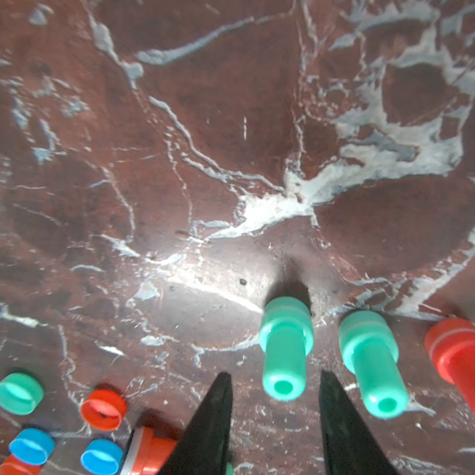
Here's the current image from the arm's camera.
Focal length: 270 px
- With x increasing toward the image's left edge, which of the blue cap at (102, 456) or the round green plastic stamp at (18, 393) has the larger x?
- the round green plastic stamp
- Does a tool sliding straight from the blue cap at (102, 456) to the round green plastic stamp move toward the image's left edge?
- yes
